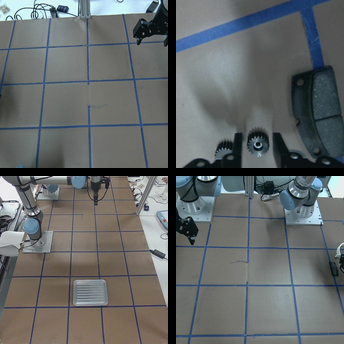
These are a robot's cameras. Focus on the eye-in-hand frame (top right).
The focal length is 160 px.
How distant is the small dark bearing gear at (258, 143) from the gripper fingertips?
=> 4 millimeters in a straight line.
